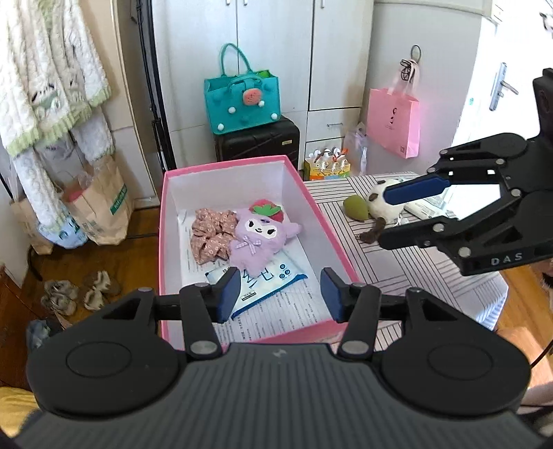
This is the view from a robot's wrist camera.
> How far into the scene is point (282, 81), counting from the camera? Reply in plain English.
Roughly 43.5 inches from the viewpoint.
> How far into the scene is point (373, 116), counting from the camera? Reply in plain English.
Roughly 45.1 inches from the viewpoint.
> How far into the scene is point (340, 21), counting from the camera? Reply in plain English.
Roughly 38.1 inches from the viewpoint.
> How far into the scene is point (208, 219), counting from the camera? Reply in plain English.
Roughly 16.0 inches from the viewpoint.
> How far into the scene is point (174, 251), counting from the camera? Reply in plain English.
Roughly 13.9 inches from the viewpoint.
